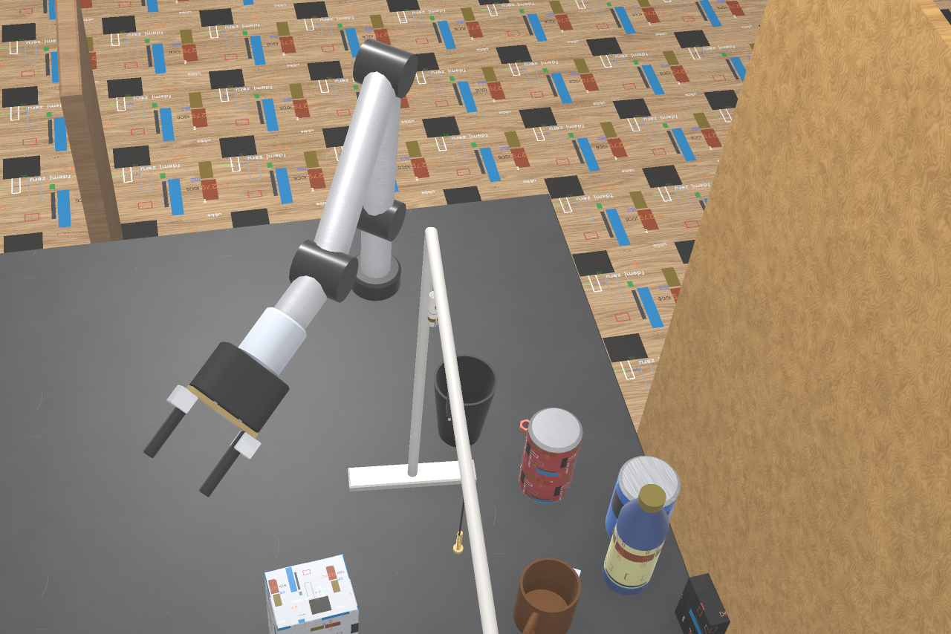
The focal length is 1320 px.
> What's the actual width across the bottle?
0.06 m
> Quick check: width of the can near <550, 454>?
0.06 m
